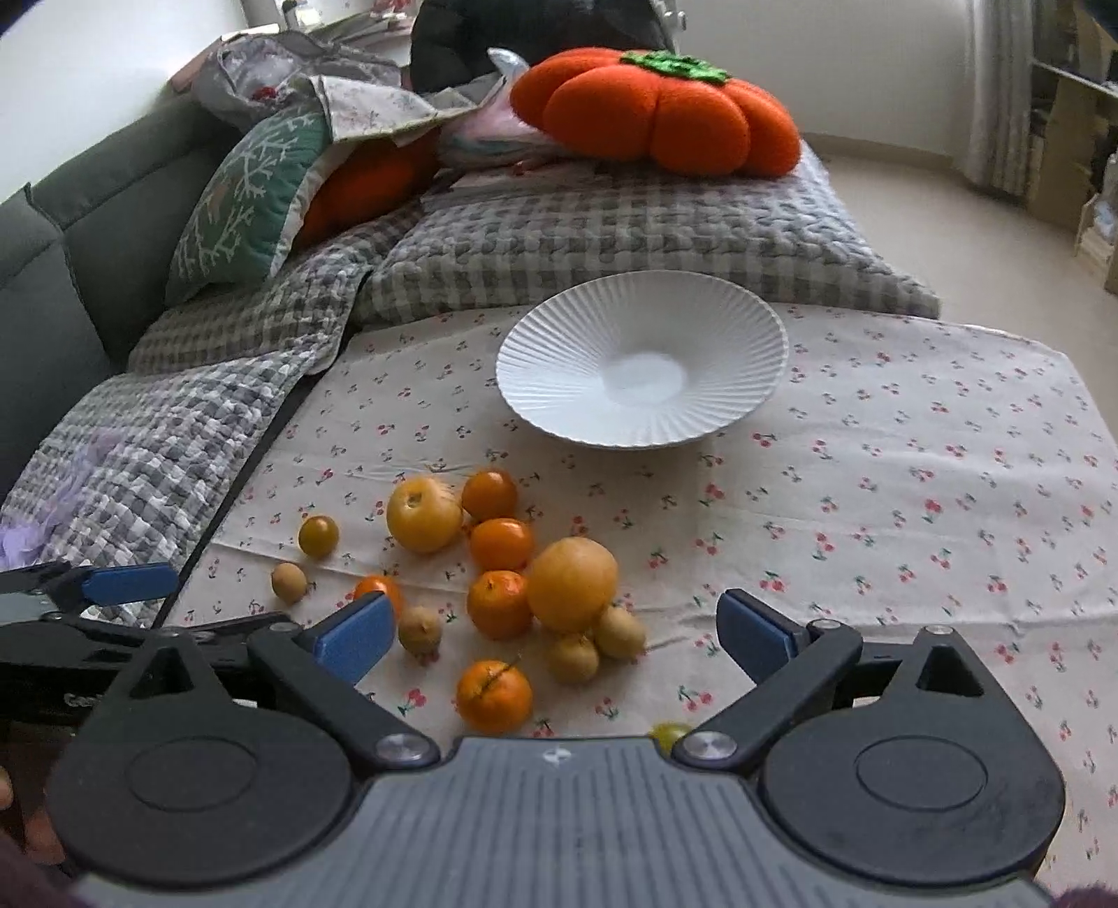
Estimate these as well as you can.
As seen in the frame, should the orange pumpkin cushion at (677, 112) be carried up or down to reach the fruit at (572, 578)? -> down
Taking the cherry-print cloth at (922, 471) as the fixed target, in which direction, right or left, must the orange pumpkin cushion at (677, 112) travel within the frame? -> right
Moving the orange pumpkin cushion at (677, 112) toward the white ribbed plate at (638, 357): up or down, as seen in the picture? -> down
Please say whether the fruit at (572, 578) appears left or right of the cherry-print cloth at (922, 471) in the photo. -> left
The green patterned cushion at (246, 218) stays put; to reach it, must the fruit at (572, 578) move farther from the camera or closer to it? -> farther
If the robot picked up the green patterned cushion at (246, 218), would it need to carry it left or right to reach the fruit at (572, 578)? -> right
